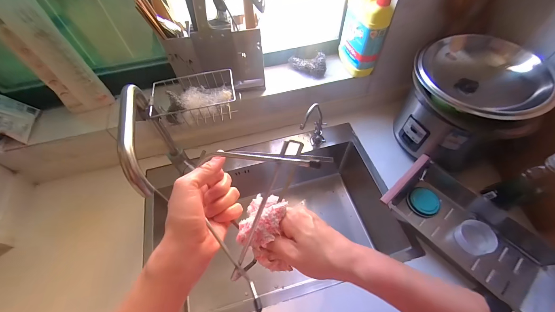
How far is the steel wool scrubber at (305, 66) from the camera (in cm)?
74.5
